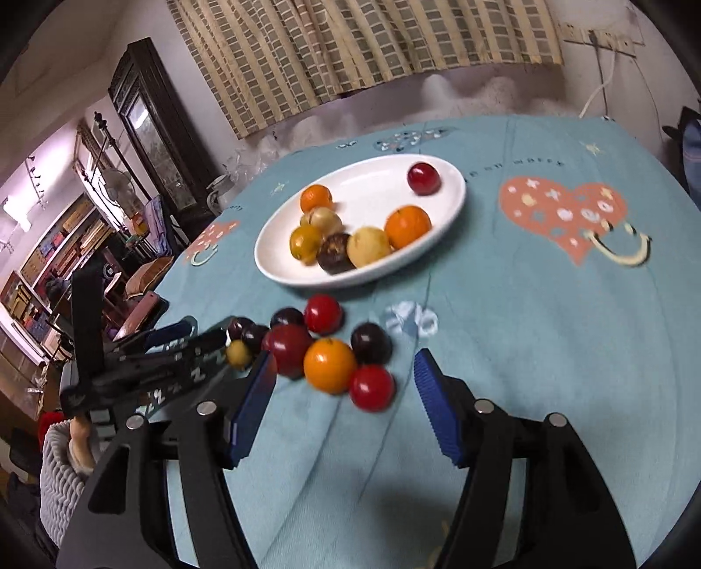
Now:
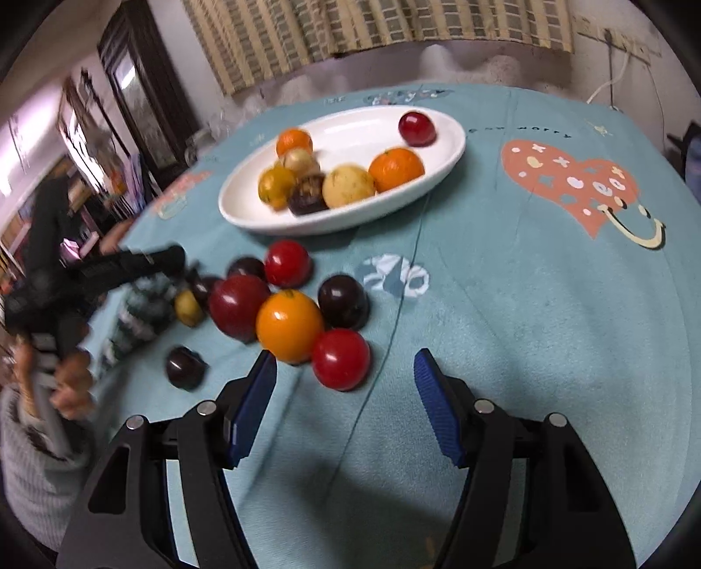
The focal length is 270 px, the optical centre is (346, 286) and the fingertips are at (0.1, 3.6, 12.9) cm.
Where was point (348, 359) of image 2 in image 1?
[376, 388]
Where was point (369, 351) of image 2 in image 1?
[393, 381]
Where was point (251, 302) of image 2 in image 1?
[297, 348]
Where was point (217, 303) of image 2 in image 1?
[268, 349]
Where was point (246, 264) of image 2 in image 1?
[287, 314]
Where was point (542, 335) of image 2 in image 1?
[532, 360]
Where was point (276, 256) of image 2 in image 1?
[314, 309]
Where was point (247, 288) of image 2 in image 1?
[293, 336]
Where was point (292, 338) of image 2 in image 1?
[333, 375]
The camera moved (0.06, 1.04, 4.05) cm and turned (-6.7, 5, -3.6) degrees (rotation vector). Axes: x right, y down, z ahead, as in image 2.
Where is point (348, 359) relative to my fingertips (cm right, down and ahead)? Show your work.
Same point in image 1: (376, 388)
Lens distortion: small
With the camera's turn undone = (376, 388) rotated by (6.7, -5, 3.6) degrees = (346, 354)
Disparity in y = 354 - 359 = -5 px, too small to triangulate
Estimated depth ≈ 11.9 cm
Right of the camera ≈ 0.1 cm
Down from the camera ≈ 3.4 cm
From the fingertips = (right, down, depth) - fingertips = (0.1, 3.4, 11.9) - (0.1, 3.6, 12.9) = (0.0, -0.2, -1.0) cm
If I closed now, would that point be between the fingertips? yes
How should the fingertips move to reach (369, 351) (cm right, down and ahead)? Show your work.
Same point in image 1: (393, 381)
Lens distortion: small
With the camera's turn undone = (393, 381) rotated by (6.7, -5, 3.6) degrees = (363, 348)
Disparity in x = 363 - 369 = -6 px, too small to triangulate
Estimated depth ≈ 12.7 cm
Right of the camera = (x - centre x) · depth / focal length = (369 - 346) · 12.7 / 270 = 1.1 cm
Down from the camera = (y - centre y) · depth / focal length = (351 - 286) · 12.7 / 270 = 3.1 cm
From the fingertips = (right, down, depth) - fingertips = (1.1, 3.1, 12.7) - (0.1, 3.6, 12.9) = (1.0, -0.5, -0.2) cm
If I closed now, would that point be between the fingertips? yes
